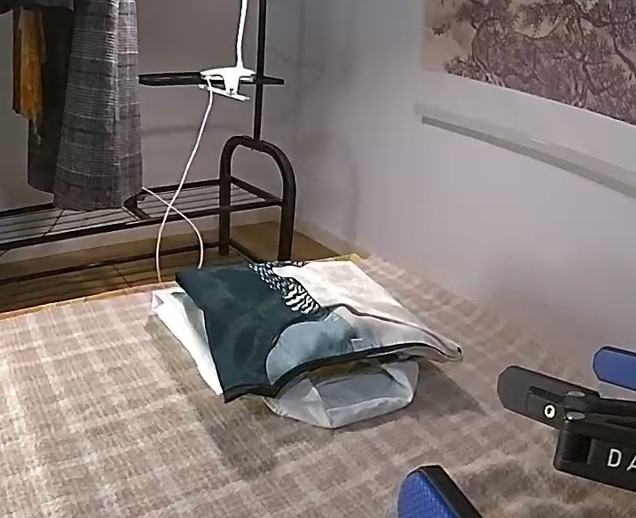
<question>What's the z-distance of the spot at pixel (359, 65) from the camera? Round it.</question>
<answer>155cm</answer>
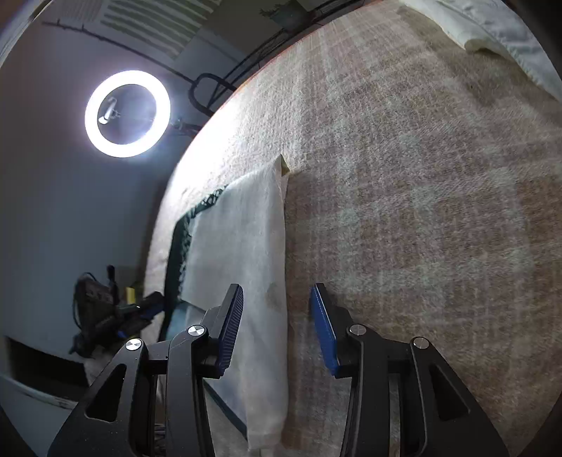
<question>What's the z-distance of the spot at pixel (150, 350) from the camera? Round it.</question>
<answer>7cm</answer>
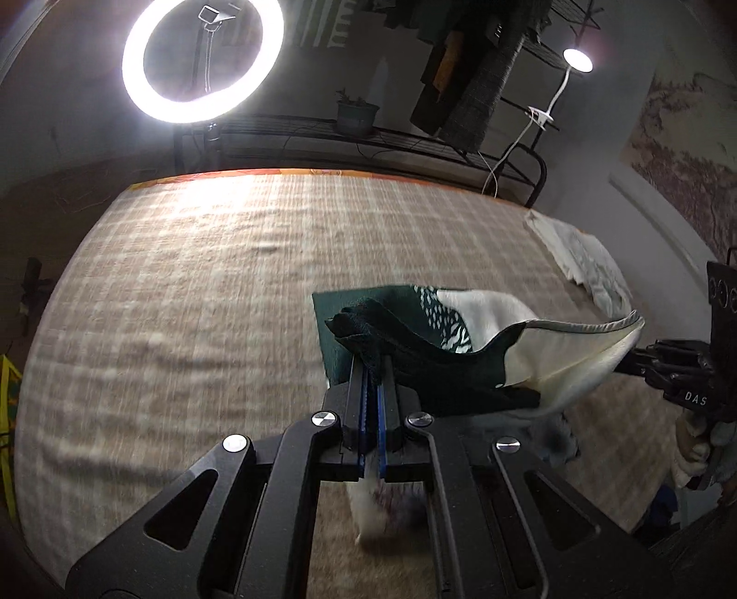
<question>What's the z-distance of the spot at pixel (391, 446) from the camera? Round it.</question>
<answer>7cm</answer>
